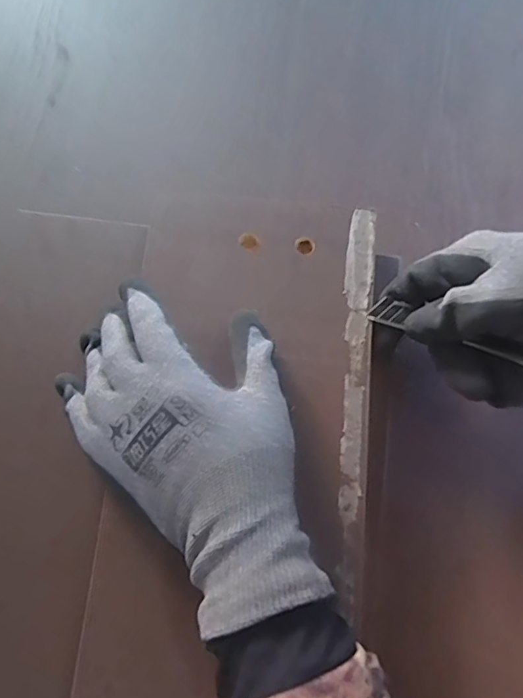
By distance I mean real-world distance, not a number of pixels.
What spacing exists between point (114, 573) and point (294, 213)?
0.24 metres

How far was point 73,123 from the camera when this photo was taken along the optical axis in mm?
391

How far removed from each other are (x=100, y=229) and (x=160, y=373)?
0.467 feet

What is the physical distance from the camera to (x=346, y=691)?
0.648ft

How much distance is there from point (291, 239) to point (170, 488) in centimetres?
17.2

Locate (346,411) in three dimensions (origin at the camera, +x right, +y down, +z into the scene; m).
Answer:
(0.049, 0.036, 0.293)

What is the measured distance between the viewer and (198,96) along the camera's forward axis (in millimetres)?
394

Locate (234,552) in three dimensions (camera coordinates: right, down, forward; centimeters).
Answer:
(-1.2, 8.9, 22.1)

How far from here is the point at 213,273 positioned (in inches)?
12.37

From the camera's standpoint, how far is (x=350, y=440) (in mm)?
288

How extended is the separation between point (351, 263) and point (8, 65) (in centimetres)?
32.5

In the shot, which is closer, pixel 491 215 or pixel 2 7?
pixel 491 215

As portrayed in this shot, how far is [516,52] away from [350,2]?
0.465ft

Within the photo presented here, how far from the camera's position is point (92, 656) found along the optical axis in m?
0.26

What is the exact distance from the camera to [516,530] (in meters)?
0.31

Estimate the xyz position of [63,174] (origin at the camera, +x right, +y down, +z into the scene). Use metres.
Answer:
(-0.145, -0.127, 0.375)

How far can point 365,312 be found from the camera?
0.31 metres

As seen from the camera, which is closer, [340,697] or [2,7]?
[340,697]

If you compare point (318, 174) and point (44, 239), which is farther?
point (318, 174)

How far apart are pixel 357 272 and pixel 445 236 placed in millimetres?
98

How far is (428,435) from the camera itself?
32.8 centimetres

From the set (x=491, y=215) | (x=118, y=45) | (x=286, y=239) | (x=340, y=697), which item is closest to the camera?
(x=340, y=697)

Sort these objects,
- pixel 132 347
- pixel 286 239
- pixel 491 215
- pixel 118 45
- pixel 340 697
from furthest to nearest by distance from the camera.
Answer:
pixel 118 45
pixel 491 215
pixel 286 239
pixel 132 347
pixel 340 697
